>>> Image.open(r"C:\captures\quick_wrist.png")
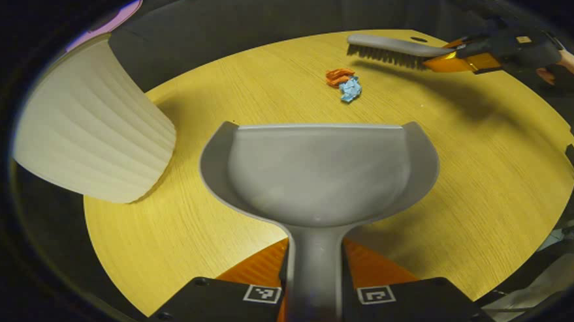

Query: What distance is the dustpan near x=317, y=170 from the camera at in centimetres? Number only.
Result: 18.8
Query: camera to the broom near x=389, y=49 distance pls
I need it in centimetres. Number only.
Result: 25.7
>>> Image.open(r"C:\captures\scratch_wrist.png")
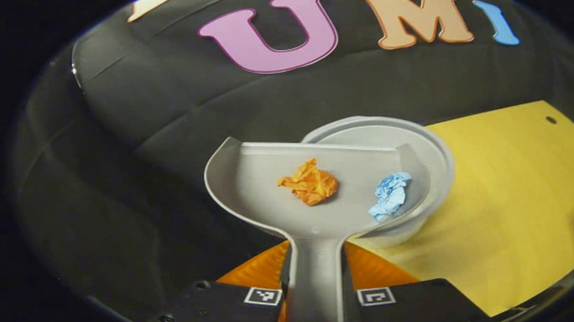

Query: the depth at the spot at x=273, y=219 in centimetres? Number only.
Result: 16.3
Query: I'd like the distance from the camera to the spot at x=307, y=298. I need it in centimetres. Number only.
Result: 8.6
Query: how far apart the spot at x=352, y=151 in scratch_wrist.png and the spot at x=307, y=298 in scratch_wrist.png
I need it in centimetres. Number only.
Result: 15.0
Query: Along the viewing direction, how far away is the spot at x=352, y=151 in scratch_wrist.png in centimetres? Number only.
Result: 19.2
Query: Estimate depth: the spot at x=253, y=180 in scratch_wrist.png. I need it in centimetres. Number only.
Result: 19.0
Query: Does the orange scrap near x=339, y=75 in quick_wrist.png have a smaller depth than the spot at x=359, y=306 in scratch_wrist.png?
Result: Nope
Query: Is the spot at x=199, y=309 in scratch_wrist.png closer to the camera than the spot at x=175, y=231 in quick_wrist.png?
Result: Yep
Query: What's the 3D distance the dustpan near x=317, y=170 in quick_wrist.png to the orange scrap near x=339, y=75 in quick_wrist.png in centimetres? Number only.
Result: 21.4
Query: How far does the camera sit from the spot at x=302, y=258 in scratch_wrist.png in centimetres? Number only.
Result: 10.8
